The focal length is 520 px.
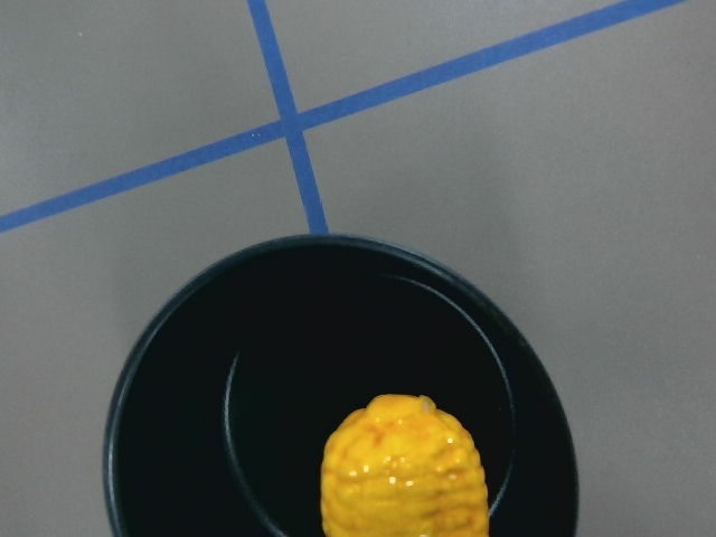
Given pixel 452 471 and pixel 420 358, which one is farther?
pixel 420 358

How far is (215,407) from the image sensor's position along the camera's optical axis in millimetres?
269

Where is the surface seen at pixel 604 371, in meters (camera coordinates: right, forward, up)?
(0.120, 0.252, -0.051)

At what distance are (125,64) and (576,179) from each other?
26.3cm

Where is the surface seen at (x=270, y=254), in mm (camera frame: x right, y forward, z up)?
(-33, 196, 5)

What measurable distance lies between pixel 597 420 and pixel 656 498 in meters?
0.04

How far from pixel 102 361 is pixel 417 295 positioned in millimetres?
188

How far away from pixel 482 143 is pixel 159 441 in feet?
0.69

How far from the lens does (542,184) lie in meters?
0.26

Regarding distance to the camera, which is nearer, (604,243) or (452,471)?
(452,471)

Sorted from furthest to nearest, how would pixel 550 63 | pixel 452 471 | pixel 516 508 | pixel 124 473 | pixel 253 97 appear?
pixel 253 97, pixel 550 63, pixel 516 508, pixel 124 473, pixel 452 471

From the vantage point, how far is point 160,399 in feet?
0.74

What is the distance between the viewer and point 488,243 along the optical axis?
264 mm

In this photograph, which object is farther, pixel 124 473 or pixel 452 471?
pixel 124 473

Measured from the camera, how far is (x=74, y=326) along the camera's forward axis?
1.001 feet

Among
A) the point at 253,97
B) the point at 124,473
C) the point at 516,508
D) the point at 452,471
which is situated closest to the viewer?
the point at 452,471

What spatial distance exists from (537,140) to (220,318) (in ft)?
0.59

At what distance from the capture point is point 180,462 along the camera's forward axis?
9.42 inches

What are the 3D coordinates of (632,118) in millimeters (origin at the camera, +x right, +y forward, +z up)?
(135, 253, 73)

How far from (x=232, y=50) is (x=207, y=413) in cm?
20.0

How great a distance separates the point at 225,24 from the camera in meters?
0.29

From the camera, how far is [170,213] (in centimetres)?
29.6

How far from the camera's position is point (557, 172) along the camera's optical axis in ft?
0.85
